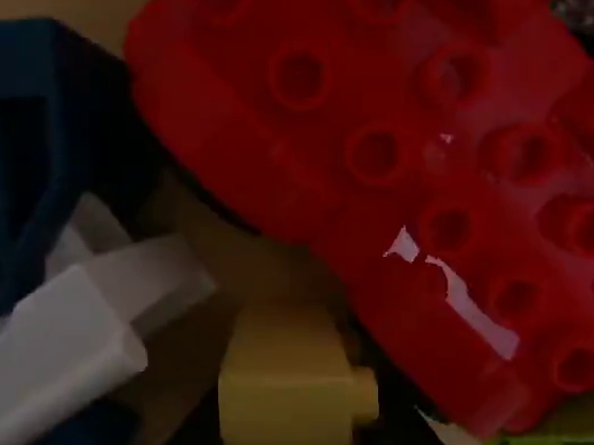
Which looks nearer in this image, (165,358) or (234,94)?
(234,94)

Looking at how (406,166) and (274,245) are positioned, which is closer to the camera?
(406,166)

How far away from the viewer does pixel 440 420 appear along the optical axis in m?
0.079

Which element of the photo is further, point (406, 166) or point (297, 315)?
point (297, 315)

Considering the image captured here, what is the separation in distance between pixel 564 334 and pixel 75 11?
0.106 metres

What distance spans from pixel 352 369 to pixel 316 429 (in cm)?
1.2

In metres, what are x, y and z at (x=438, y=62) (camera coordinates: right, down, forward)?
(0.020, -0.022, 0.062)

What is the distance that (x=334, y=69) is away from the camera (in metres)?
0.062

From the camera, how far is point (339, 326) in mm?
92

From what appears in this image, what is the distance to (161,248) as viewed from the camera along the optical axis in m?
0.077

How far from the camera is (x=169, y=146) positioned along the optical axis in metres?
0.065

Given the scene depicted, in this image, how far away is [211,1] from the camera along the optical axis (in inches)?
2.55

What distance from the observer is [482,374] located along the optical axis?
0.225 feet

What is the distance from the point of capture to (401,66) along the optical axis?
0.064 meters

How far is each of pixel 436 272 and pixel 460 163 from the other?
0.054ft

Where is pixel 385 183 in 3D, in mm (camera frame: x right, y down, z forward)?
(13, -6, 63)

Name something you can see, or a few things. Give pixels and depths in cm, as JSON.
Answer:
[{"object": "yellow block", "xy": [295, 415], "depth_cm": 6.7}, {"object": "red block", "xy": [304, 162], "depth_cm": 6.4}]

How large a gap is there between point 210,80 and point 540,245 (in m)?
0.055
